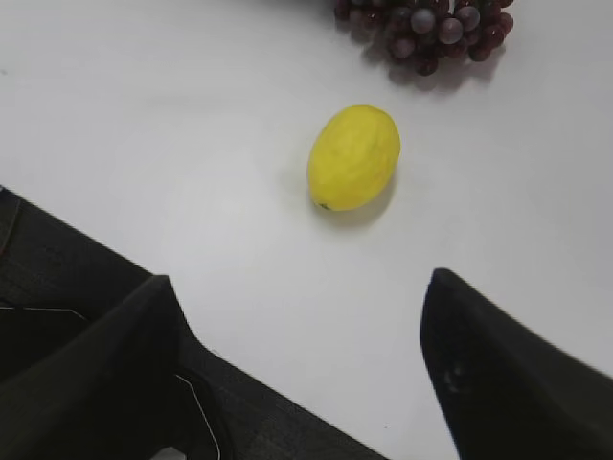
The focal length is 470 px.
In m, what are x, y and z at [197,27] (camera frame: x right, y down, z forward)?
(-0.089, -0.148, 0.378)

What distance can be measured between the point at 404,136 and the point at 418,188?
0.042 meters

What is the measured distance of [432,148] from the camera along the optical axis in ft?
1.139

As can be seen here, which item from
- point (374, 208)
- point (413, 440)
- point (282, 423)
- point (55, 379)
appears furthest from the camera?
point (282, 423)

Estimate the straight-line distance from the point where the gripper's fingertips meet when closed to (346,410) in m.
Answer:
0.190

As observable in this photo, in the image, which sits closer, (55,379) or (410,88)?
(55,379)

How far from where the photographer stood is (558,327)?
31.2 cm

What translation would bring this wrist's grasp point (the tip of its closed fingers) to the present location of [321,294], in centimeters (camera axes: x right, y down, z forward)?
(0.9, 2.8, 18.5)

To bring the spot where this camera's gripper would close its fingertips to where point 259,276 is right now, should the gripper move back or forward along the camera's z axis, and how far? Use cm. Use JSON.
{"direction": "forward", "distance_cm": 18.8}

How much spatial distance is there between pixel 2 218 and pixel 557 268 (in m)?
1.225

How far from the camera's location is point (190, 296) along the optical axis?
11.98 inches

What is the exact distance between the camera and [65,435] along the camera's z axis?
6.8cm

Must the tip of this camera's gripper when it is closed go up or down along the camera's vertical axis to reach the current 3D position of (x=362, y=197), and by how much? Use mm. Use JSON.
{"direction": "up", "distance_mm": 35}

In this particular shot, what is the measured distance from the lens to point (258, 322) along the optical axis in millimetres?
299

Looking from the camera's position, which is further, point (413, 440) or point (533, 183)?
point (533, 183)

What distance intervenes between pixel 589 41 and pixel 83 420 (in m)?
0.450

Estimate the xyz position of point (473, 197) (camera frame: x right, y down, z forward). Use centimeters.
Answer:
(11.8, -1.0, 33.7)

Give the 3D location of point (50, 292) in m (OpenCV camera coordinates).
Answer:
(-0.596, 0.185, 1.093)

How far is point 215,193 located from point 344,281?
10.8 centimetres

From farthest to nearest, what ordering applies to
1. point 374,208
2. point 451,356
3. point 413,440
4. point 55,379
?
point 374,208
point 413,440
point 451,356
point 55,379

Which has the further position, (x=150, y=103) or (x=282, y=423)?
(x=282, y=423)

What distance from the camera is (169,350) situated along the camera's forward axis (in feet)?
0.368

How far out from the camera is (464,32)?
1.065ft

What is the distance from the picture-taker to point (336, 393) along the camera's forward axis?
28.7 cm

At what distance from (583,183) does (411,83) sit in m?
0.146

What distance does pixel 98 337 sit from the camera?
0.293 feet

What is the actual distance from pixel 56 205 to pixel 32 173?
0.034 m
